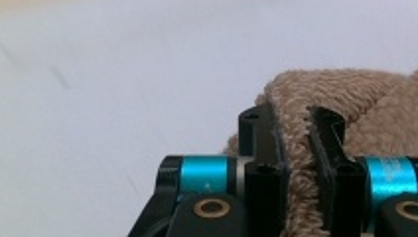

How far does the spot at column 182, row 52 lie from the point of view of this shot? around 29.8 cm
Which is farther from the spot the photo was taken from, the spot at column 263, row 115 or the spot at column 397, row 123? the spot at column 397, row 123
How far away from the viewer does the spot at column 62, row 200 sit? around 21.6 cm
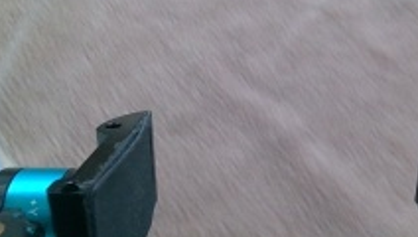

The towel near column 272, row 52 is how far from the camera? around 25.8 cm
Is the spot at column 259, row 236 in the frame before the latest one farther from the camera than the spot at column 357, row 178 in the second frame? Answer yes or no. no
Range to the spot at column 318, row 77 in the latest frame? around 24.4 cm
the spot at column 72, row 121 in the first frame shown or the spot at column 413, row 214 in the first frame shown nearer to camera the spot at column 413, row 214 in the first frame shown
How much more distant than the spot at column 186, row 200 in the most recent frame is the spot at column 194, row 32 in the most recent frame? around 7.7 cm
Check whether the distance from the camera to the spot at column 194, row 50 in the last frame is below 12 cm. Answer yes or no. no
